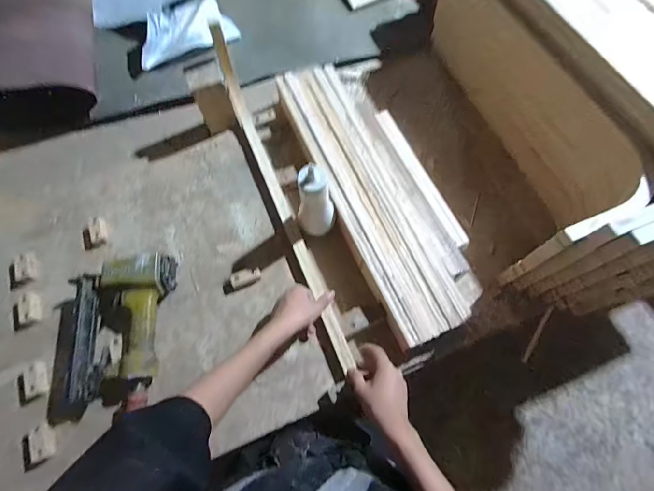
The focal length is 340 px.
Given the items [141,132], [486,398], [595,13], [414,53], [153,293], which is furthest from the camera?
[486,398]

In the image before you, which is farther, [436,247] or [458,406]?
[458,406]

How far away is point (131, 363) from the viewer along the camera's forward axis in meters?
0.520

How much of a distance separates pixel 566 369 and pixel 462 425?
0.444 meters

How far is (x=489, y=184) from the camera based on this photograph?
2.352 ft

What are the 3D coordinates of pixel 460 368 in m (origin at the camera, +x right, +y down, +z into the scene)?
(0.530, 0.488, 1.363)

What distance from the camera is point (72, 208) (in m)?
0.668

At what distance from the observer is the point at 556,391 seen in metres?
1.294

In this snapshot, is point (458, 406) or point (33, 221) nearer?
point (33, 221)

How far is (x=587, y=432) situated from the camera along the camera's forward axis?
124.9cm

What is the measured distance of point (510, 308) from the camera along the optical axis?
0.627m

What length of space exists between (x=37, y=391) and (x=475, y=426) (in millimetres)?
1357

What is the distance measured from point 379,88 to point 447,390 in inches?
44.88

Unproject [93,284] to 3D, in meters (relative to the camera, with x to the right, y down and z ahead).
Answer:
(-0.379, 0.063, 0.556)

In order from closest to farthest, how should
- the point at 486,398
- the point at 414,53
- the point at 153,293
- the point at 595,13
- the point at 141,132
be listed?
the point at 153,293, the point at 595,13, the point at 141,132, the point at 414,53, the point at 486,398

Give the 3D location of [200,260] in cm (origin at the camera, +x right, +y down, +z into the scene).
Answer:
(-23.0, 2.7, 62.2)

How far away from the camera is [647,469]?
1222mm

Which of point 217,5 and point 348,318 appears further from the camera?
point 217,5

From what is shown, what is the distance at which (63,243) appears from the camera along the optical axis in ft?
2.076

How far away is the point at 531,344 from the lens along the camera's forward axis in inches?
51.93

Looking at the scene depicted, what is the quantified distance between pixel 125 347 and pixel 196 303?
0.124m

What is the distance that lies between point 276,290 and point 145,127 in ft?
1.684

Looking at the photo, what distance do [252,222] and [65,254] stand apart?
1.126 feet
